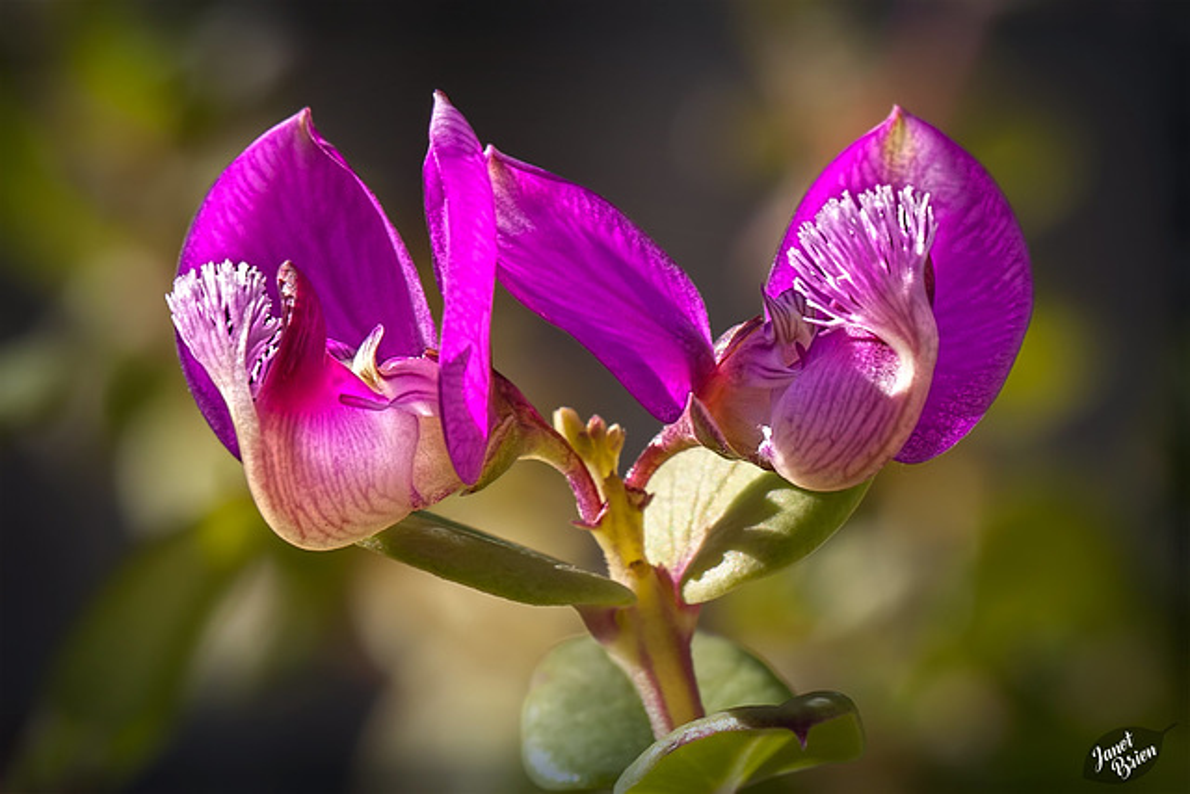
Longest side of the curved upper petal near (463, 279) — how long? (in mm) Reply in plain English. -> In real life, the curved upper petal near (463, 279) is about 13 mm long.
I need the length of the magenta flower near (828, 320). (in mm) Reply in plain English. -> Judging from the image, the magenta flower near (828, 320) is about 20 mm long.
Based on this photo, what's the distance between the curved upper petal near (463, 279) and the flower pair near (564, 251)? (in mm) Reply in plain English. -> A straight line from the curved upper petal near (463, 279) to the flower pair near (564, 251) would be 8 mm long.
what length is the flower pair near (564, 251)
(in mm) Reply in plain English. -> At full length, the flower pair near (564, 251) measures close to 31 mm.
